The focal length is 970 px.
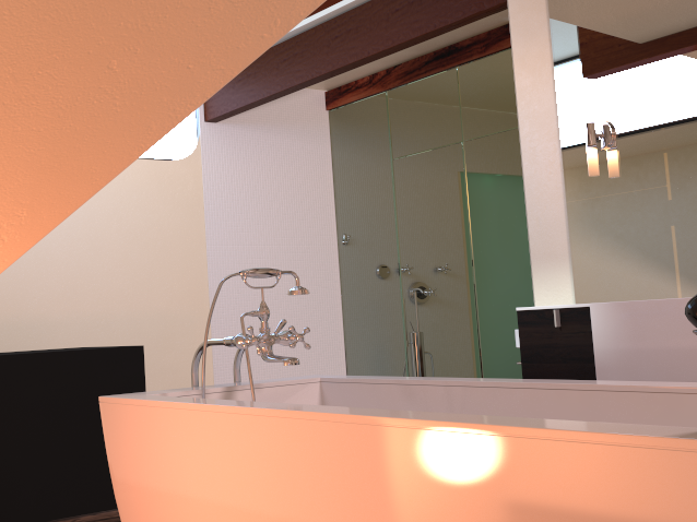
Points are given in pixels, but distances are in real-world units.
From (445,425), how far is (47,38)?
0.92 meters

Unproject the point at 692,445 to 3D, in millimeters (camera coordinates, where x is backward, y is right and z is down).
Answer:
(-1321, 469, 251)

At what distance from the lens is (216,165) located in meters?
6.44

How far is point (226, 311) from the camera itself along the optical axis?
6.37 m

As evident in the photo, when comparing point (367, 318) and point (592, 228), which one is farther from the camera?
point (367, 318)

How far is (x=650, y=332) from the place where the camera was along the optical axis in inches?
123

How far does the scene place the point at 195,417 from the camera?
2.44 m

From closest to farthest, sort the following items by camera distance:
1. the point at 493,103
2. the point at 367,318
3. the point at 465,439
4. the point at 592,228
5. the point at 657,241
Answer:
the point at 465,439
the point at 657,241
the point at 592,228
the point at 493,103
the point at 367,318

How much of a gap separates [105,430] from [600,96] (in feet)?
7.47

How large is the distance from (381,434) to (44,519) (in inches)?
122

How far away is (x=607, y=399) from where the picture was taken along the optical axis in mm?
2284

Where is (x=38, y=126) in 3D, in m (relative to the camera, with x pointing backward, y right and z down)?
(-1.56, -0.50, -0.22)

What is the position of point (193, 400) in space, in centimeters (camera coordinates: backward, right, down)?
(-254, -40, 36)

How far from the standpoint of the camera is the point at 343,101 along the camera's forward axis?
6.89 metres

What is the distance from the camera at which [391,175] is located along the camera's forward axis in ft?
21.3

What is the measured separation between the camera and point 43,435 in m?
4.47

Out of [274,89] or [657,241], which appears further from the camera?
[274,89]

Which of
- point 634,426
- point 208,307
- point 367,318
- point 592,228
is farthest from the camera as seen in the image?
point 367,318

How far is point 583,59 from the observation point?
389 cm

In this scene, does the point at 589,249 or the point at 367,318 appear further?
the point at 367,318

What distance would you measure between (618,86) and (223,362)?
3.45 meters

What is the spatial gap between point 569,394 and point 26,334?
13.1ft

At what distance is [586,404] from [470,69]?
12.7ft
